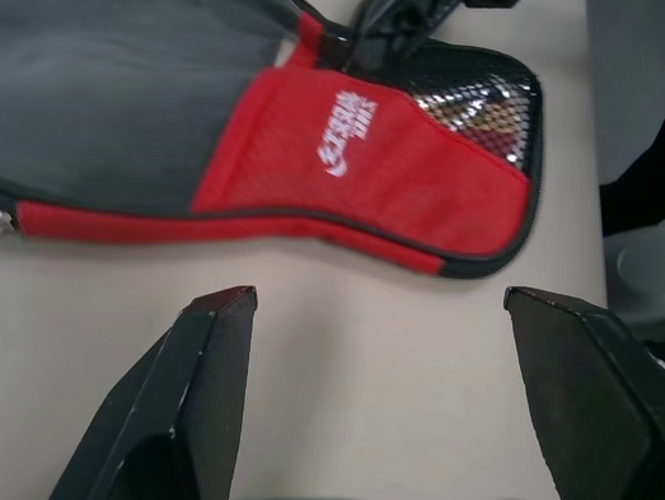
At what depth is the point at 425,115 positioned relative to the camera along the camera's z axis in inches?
8.26

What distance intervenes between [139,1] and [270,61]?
0.217ft

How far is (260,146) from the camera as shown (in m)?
0.20

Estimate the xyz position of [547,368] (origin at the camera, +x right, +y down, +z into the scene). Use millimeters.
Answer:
(37, 20, 85)

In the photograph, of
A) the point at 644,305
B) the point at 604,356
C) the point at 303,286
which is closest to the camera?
the point at 604,356

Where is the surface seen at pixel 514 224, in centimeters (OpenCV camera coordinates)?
(7.1, -1.0, 19.5)

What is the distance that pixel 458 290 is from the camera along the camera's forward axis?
0.653 feet

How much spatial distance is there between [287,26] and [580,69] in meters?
0.18

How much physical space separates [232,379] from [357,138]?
13.9 cm

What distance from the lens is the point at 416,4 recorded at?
22.5 centimetres

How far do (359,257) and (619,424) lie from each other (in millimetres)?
140

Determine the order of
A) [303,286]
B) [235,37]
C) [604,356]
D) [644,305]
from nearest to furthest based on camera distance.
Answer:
[604,356]
[303,286]
[235,37]
[644,305]

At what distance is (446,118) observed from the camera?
212 millimetres

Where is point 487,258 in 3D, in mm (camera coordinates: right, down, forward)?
(59, 4, 190)

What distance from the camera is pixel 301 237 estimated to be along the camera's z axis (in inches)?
7.75

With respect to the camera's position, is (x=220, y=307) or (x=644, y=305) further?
(x=644, y=305)

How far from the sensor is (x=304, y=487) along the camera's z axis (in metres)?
0.15

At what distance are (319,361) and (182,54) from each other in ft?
0.51

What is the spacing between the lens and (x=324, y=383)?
0.17 metres

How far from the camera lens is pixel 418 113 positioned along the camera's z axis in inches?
8.20

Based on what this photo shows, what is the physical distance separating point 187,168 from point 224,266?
0.149 feet

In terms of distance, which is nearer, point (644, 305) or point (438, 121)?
point (438, 121)

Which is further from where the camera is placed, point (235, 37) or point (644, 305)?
point (644, 305)
